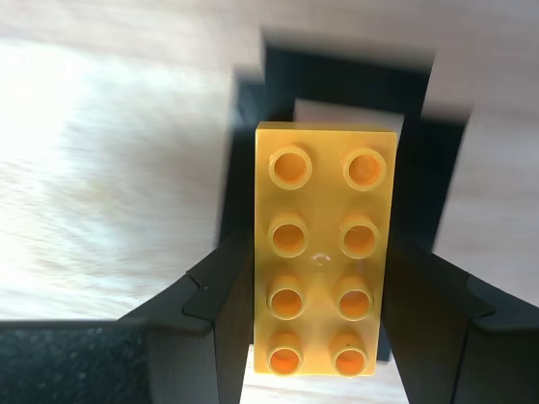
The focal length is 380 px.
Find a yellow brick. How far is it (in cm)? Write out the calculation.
Location: (323, 186)
Edge pixels: (255, 248), (385, 250)
Span in pixels = √((385 - 255)² + (250 - 248)²) = 130 px
Physical span ≈ 3.1 cm
Distance = focal length × physical span / span in pixels = 380 × 3.1 / 130 = 9.1 cm
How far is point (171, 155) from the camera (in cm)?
12.3
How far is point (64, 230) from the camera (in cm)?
12.9
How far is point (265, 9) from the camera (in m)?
0.112
